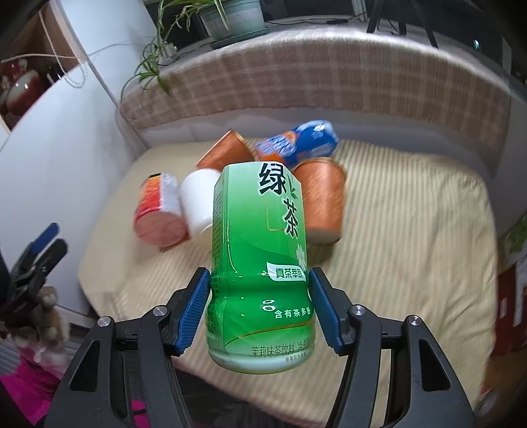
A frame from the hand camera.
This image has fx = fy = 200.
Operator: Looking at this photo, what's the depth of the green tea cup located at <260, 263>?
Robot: 9.3 centimetres
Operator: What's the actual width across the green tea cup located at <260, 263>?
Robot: 5.0 centimetres
